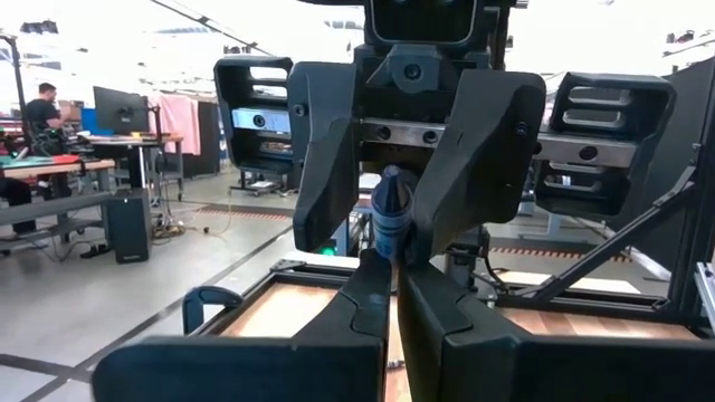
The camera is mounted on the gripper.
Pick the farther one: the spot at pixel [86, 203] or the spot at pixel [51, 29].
Farther: the spot at pixel [51, 29]
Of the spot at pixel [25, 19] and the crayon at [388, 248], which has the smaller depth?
The nearer one is the crayon at [388, 248].
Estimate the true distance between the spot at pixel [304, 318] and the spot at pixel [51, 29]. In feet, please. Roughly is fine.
Roughly 19 feet.
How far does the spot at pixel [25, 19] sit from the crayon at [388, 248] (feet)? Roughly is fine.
Around 20 feet, point to point.
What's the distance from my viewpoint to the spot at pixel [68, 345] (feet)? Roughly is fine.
Roughly 6 feet.
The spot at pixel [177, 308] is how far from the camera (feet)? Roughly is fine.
8 feet, roughly.
